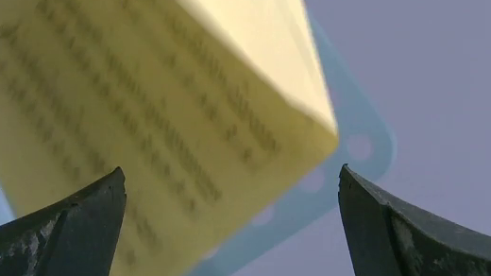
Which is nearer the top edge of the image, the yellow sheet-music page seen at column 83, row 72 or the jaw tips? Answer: The yellow sheet-music page seen at column 83, row 72 is nearer the top of the image than the jaw tips.
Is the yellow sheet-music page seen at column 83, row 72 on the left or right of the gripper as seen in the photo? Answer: I'm going with left.
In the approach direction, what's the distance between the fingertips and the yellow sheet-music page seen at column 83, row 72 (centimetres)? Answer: Looks like 6.7 centimetres.
